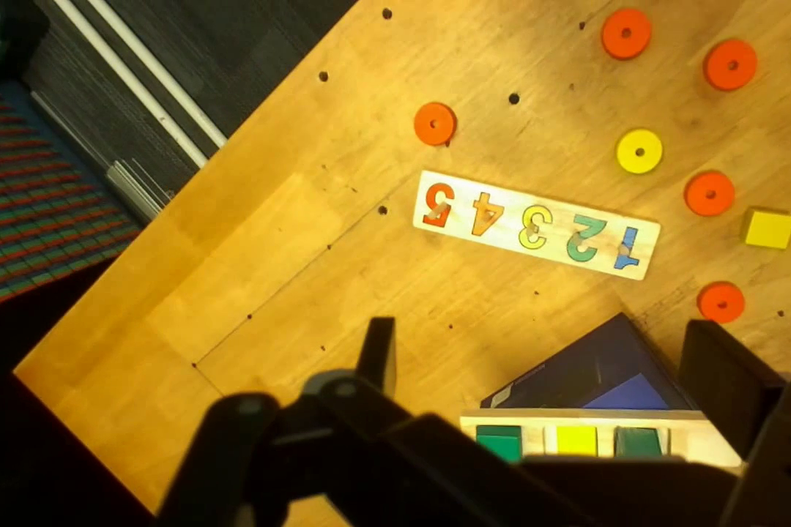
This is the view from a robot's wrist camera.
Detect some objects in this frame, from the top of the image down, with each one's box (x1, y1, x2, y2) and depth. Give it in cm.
1. orange wooden disc: [601, 8, 651, 59], 43.0 cm
2. orange wooden disc: [704, 40, 757, 91], 42.4 cm
3. orange wooden disc: [414, 102, 457, 146], 47.9 cm
4. yellow wooden disc: [616, 129, 662, 174], 45.2 cm
5. wooden number board: [413, 171, 660, 280], 47.3 cm
6. orange wooden disc: [684, 171, 735, 217], 45.6 cm

